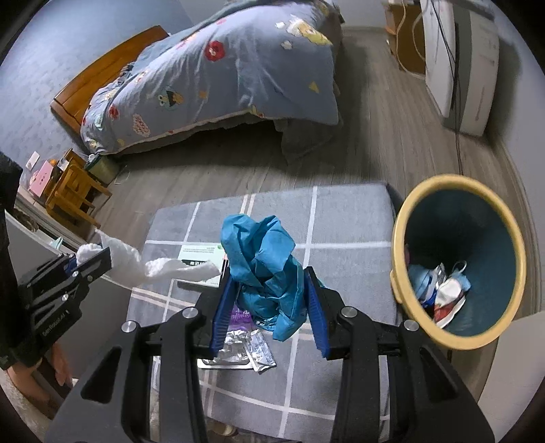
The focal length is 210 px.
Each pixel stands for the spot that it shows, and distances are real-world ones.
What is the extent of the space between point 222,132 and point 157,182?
0.440 metres

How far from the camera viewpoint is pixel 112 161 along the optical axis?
1301 millimetres

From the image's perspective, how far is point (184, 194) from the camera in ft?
2.812

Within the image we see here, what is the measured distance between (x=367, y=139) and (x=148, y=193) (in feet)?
3.524

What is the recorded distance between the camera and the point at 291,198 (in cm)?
36.1

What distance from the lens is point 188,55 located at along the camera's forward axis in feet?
1.662

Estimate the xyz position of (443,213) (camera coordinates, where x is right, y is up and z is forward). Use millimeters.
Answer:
(308, 18, 276)

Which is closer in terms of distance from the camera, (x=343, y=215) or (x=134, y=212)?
(x=343, y=215)

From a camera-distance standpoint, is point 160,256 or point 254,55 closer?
point 160,256

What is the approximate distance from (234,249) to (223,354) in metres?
0.240

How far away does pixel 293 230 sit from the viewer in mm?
331

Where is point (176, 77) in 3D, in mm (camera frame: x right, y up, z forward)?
(-348, 547, 587)

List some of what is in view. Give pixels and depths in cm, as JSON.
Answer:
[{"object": "crumpled blue glove", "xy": [262, 262], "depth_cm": 9.7}, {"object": "silver blister pack", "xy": [238, 354], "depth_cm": 25.2}, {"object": "grey checked mat", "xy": [344, 218], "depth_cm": 30.8}, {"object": "yellow-rimmed bin", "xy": [399, 239], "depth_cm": 22.9}, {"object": "white printed box", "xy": [201, 256], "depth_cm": 34.6}]

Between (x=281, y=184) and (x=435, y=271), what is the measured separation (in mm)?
532

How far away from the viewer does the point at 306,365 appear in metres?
0.222

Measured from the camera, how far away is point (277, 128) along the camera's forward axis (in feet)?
2.034

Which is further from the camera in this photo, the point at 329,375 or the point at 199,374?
the point at 199,374

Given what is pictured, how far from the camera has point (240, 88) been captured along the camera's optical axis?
545 mm
